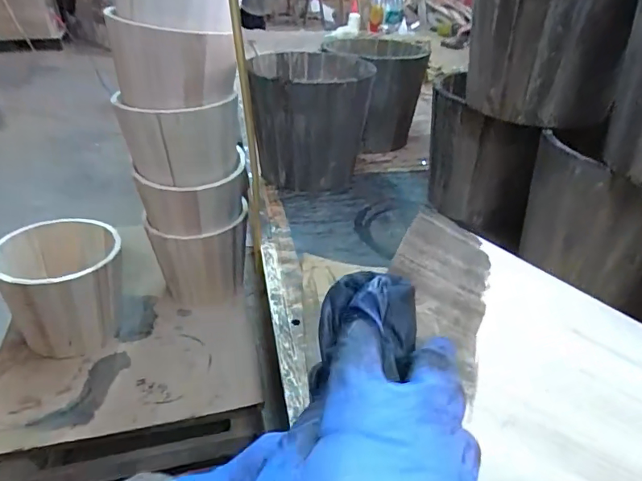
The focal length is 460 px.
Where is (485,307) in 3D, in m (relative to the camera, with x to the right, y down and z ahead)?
(0.079, 0.032, 0.222)

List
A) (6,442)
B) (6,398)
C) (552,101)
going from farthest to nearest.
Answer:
1. (6,398)
2. (6,442)
3. (552,101)

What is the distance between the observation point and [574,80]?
0.53m

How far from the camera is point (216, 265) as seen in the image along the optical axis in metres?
1.00

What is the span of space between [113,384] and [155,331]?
15.0 centimetres

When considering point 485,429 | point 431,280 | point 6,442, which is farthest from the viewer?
point 6,442

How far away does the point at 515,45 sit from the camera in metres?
0.53

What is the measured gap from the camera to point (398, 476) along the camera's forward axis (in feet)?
0.44

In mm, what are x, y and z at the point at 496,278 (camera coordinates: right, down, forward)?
(91, 20, 239)

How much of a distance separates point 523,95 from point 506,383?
17.60 inches

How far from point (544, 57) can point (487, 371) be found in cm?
43.8

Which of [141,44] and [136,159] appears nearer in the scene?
[141,44]

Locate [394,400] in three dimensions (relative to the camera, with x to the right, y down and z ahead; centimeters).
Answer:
(2.3, 5.1, 14.7)

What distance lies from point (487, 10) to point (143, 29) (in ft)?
1.66

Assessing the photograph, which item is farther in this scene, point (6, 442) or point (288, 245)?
point (6, 442)

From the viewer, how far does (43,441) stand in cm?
77.2

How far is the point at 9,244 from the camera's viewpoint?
96.0 cm

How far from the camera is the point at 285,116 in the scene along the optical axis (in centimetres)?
78.1

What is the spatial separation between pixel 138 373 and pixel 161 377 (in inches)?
1.84

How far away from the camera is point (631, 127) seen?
1.454ft

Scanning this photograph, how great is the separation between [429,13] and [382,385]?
2740mm

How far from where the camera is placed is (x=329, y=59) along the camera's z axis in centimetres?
86.9
